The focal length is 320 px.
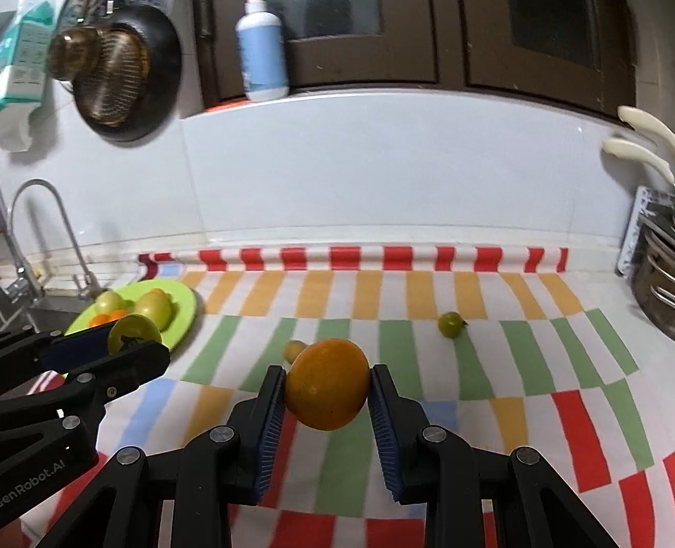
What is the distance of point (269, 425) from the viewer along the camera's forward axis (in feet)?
0.26

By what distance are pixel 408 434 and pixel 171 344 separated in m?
0.33

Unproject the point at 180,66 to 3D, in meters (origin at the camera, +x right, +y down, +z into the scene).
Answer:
(-0.214, -0.293, 0.337)

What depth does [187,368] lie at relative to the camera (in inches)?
12.29

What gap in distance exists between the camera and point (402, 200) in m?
0.43

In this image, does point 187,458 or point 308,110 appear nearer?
point 187,458

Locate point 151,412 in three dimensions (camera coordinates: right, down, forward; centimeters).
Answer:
(-18.6, 13.7, 25.9)

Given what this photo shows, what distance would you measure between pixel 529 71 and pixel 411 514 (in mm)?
570

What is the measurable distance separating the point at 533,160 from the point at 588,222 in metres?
0.16

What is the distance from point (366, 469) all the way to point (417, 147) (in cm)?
37.1

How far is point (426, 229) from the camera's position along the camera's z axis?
1.461 feet

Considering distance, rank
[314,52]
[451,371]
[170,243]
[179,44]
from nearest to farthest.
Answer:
[451,371], [179,44], [314,52], [170,243]

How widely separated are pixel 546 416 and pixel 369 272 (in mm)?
304

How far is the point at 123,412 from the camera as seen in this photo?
10.05 inches

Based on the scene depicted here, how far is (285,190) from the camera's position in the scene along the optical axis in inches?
17.30

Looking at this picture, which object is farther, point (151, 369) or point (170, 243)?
point (170, 243)

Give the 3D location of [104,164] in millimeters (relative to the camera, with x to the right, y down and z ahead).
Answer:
(-408, -200, 429)

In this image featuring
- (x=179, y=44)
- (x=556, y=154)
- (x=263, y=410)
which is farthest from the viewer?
(x=556, y=154)

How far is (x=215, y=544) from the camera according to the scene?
0.04m

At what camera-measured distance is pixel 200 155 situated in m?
0.42

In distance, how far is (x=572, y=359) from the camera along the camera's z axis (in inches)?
10.94

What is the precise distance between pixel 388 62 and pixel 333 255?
302 mm

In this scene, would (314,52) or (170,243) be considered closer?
(314,52)
